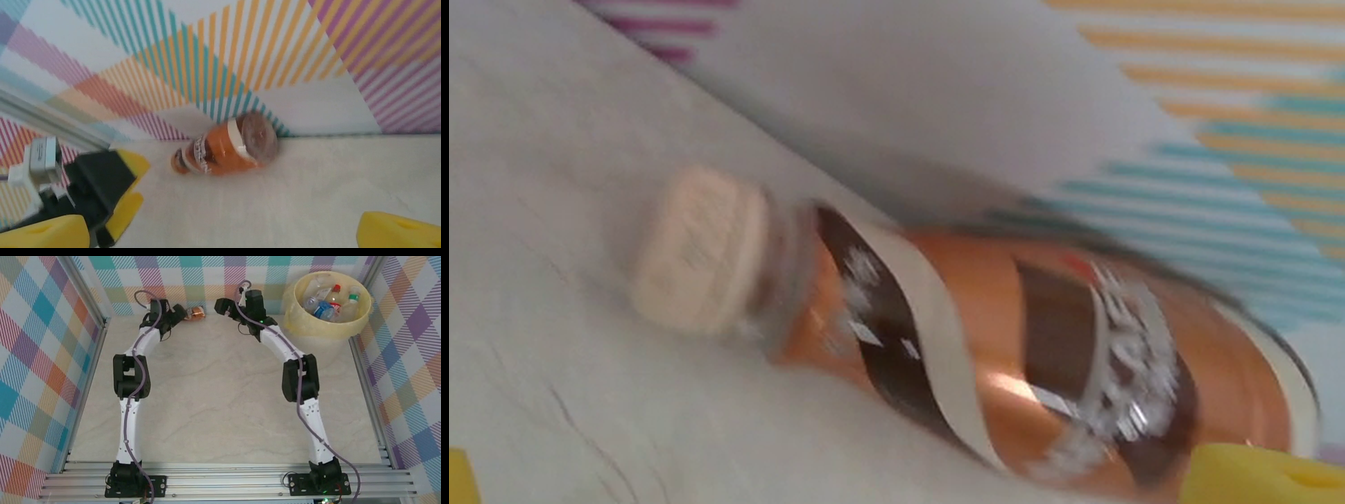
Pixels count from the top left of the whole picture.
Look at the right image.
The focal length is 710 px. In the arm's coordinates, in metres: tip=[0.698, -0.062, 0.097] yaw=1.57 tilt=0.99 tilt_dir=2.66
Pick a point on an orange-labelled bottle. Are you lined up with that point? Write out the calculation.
Orange-labelled bottle: at (1011, 367)
Spot straight below the gripper: (646, 489)
Offset right in the image ≈ 0.055 m
Offset up in the image ≈ 0.023 m
Image right, in the arm's axes = (cos(yaw), sin(yaw)) = (cos(1.57), sin(1.57)) = (0.001, 1.000)
Image up, in the arm's axes = (-sin(yaw), cos(yaw)) = (-1.000, 0.001)
Move = offset right × image right + offset up × image up = 0.055 × (0.001, 1.000) + 0.023 × (-1.000, 0.001) = (-0.023, 0.055) m
Goal = tip + move = (0.698, -0.062) + (-0.023, 0.055) = (0.675, -0.007) m
Distance to move = √((-0.023)² + 0.055²) = 0.060 m
Lined up (within 0.02 m)? 0.060 ≥ 0.02, so no
